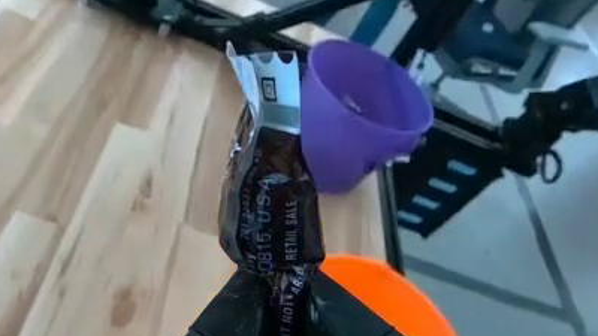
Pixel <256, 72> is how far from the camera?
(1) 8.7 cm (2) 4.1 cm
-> 1
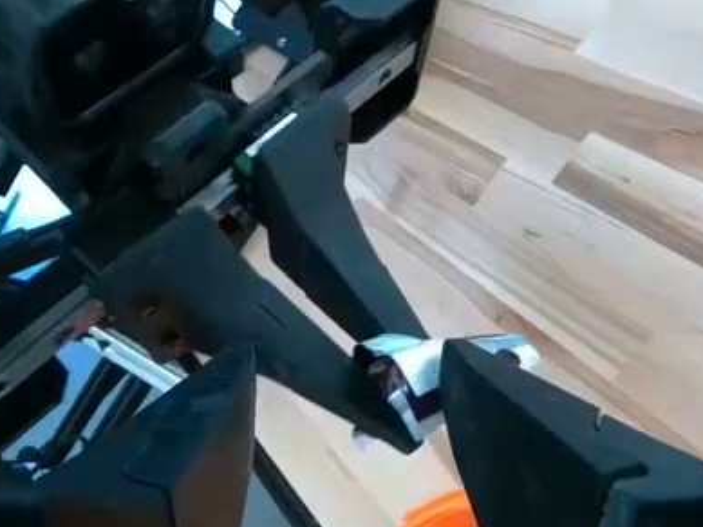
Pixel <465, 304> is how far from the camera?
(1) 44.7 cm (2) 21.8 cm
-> 1
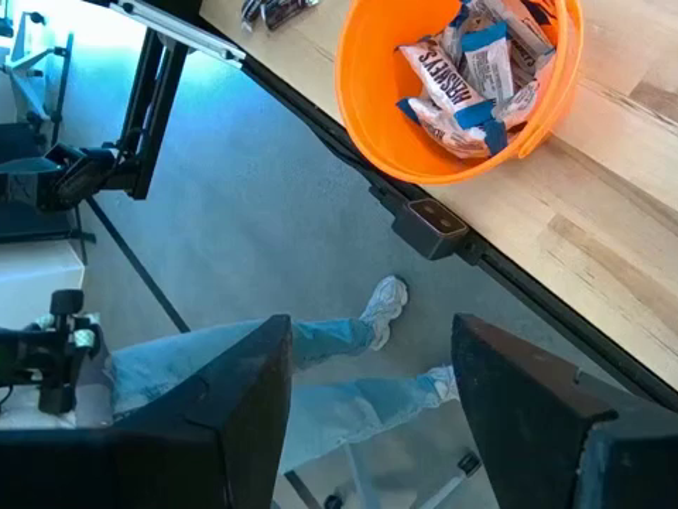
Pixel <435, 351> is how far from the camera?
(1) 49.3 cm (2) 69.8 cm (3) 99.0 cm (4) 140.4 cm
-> 4
